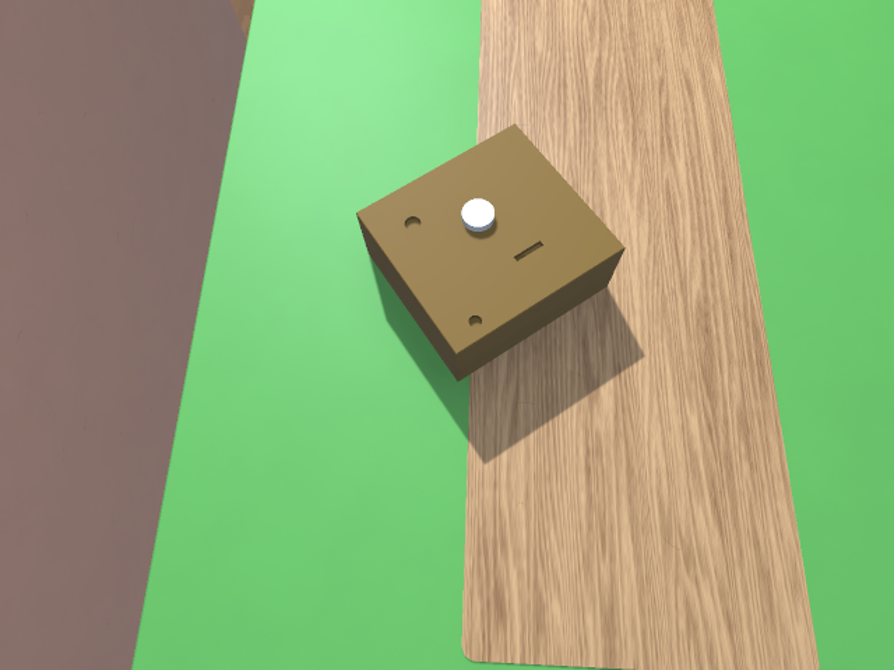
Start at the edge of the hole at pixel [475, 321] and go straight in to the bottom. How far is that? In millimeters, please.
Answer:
4
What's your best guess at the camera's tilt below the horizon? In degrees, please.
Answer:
68
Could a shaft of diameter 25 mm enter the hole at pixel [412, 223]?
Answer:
no
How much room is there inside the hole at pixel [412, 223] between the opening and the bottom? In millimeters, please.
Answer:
4
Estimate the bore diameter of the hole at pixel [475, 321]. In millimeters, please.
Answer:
9
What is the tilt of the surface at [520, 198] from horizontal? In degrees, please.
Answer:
0
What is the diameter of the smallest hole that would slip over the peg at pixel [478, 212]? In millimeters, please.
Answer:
23
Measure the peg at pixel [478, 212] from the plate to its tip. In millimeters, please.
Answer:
6
